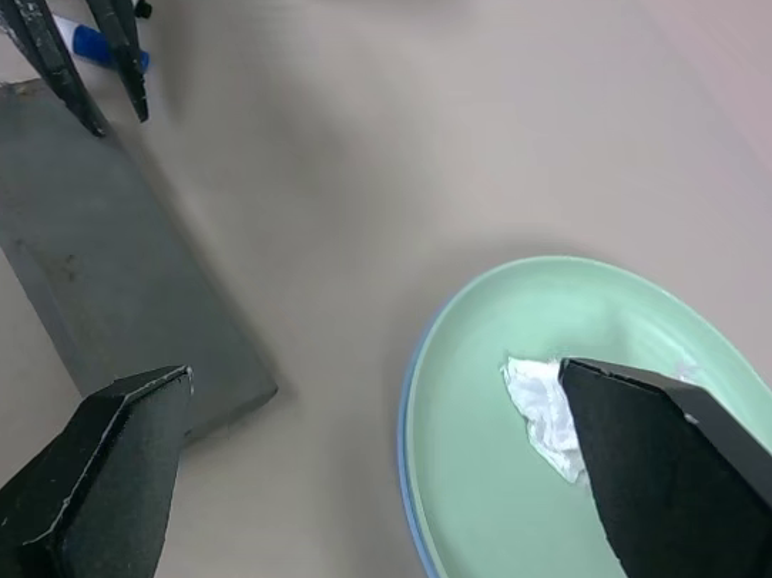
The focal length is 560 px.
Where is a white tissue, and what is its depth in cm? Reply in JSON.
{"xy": [533, 380], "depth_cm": 23.4}
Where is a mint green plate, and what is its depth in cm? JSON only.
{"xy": [510, 540], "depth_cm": 20.7}
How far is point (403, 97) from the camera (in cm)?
29.1
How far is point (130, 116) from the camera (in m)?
0.24
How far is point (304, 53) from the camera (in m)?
0.28
